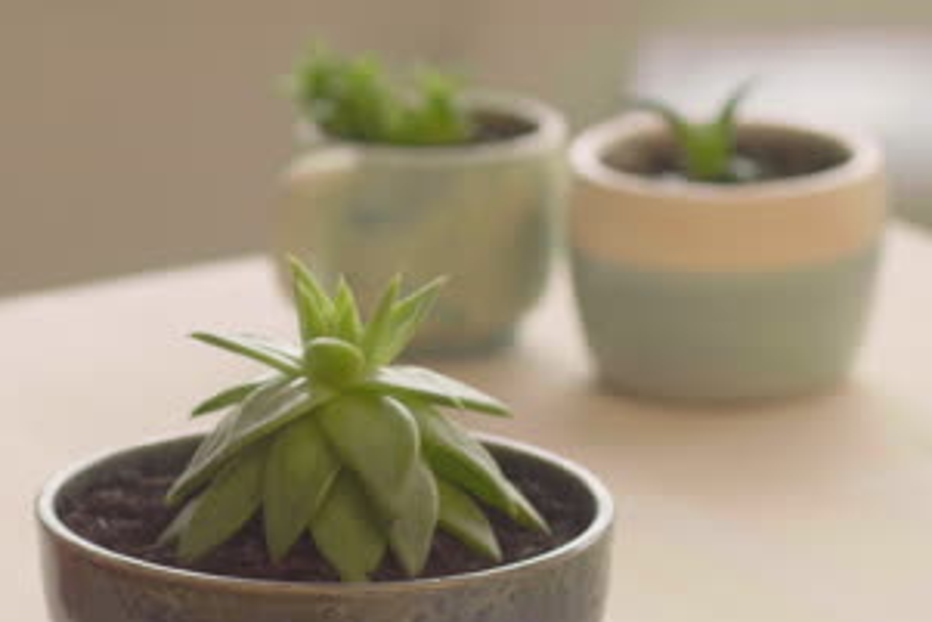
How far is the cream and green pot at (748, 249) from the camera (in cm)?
139.8
